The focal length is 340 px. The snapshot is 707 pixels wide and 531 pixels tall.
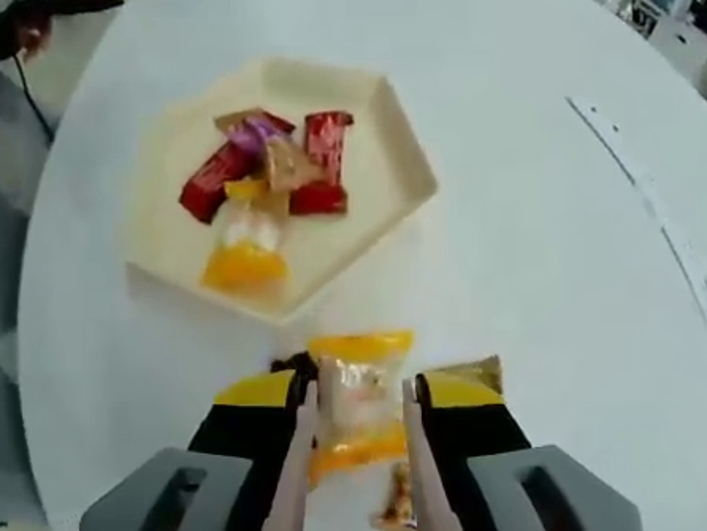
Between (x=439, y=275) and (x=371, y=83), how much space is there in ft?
0.509

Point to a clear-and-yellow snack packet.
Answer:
[360, 404]

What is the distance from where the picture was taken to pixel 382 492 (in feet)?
0.488

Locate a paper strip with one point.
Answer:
[687, 254]

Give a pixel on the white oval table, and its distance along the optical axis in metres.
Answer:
(527,37), 0.348 metres

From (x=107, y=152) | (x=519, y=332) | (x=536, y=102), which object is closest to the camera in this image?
(x=519, y=332)

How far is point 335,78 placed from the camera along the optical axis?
238 millimetres

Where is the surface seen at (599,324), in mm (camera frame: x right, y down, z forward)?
(170, 46, 186)

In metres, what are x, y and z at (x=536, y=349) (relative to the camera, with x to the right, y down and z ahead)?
(0.111, 0.055, 0.181)

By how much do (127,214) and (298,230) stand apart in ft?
0.458

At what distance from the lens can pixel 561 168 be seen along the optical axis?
24.2 centimetres

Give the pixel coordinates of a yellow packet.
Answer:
(246, 255)

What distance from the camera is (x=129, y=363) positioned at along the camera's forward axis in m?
0.171

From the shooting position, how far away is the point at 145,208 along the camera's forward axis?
212 mm

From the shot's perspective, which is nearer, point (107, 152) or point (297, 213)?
point (297, 213)

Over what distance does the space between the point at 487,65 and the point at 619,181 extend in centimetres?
18.9

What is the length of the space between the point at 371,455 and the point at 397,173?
0.172m

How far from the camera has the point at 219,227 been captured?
20.4cm

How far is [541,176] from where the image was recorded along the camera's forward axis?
0.777ft

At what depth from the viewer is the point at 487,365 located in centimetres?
16.8

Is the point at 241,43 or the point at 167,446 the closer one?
the point at 167,446

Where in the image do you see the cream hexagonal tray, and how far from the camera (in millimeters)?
(397, 148), 220 millimeters
